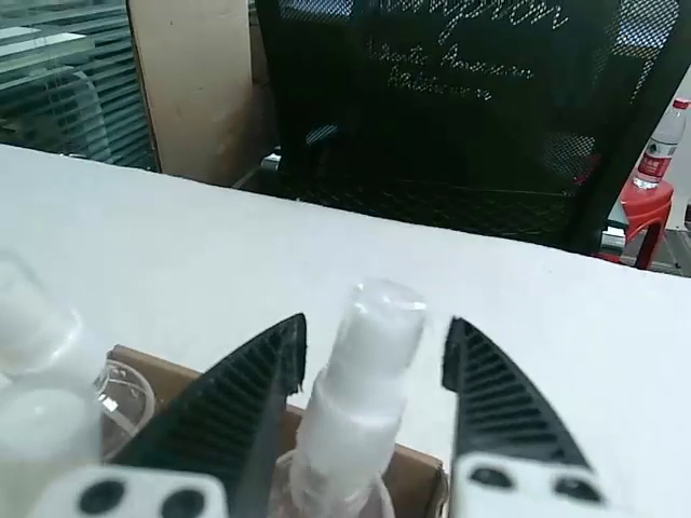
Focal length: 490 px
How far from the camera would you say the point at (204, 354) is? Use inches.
Roughly 13.0 in from the viewpoint.

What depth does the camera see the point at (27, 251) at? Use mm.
Estimated at 412 mm.

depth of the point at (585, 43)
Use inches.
Somewhere near 21.1 in.

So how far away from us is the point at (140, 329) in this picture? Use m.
0.343 m, roughly.

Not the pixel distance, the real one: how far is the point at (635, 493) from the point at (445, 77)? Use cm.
approx 48.4 cm

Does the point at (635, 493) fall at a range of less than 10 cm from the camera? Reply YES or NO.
NO.

